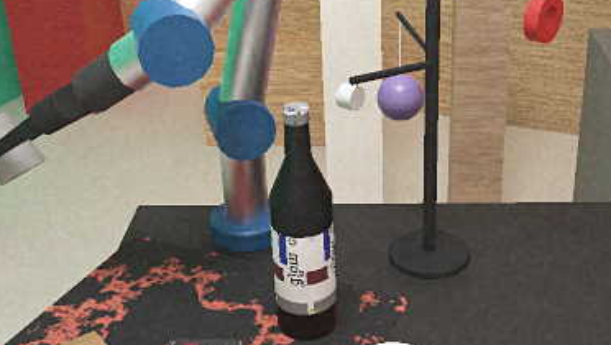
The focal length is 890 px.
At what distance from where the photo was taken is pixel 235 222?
1.306 meters

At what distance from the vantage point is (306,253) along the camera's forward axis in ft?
3.460

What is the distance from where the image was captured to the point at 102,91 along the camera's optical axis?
1.058 m

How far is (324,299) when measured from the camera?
1.094m

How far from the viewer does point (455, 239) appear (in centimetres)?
128.1

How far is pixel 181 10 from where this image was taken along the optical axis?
985 mm

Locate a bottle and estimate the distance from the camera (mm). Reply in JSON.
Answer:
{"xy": [303, 235], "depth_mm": 1043}

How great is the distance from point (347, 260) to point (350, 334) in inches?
6.63

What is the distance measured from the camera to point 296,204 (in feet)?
3.370

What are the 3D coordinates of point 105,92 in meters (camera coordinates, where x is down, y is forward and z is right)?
(-0.095, 1.059, -0.237)

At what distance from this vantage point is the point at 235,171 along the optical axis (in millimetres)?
1264

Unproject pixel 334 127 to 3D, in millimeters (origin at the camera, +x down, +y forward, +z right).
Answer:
(-130, 2562, 83)
